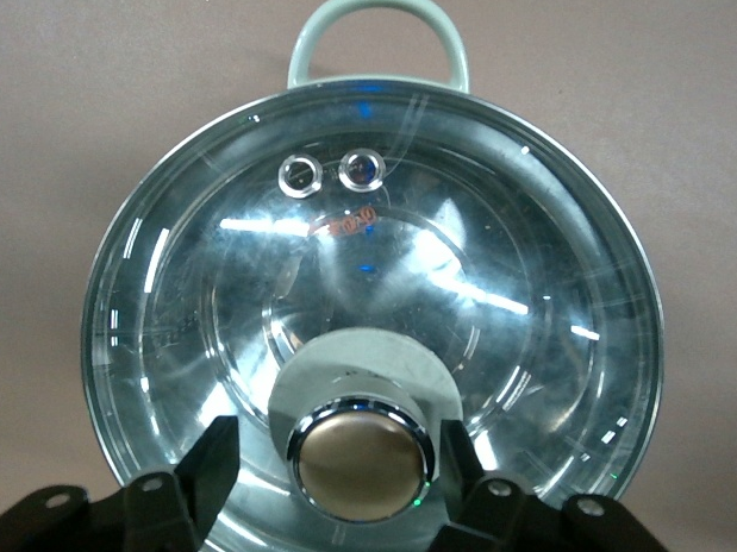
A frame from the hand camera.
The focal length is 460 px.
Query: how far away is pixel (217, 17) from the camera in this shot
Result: 11.2 inches
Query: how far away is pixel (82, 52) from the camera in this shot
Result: 11.4 inches
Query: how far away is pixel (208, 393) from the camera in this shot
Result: 8.2 inches
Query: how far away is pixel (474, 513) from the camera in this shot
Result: 4.0 inches
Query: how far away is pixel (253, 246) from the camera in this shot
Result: 7.7 inches
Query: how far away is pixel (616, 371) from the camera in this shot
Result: 7.2 inches
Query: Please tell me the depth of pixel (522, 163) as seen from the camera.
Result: 6.6 inches
